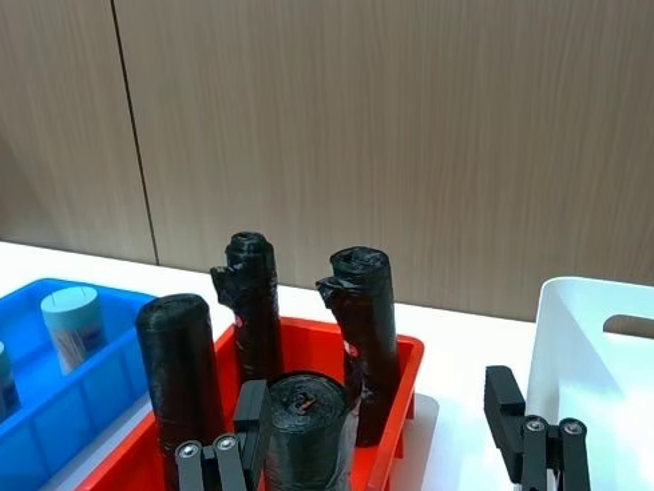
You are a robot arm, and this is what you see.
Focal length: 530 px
Looking at this photo, would you say the surface at (333, 55) is nearer to the camera than the surface at (516, 406)?
No.

Please report how much more distance separates the camera from the surface at (536, 179) than from the surface at (91, 462). Answer in inches. Just the number.
3.7

Does the surface at (526, 102) sit beyond the 50 inches mark from the camera?
No.

What distance is the surface at (433, 94) from the camera at in inches? Just the number.
21.5

Depth of the surface at (392, 193) from the viewer in inches? Just the number.
23.9

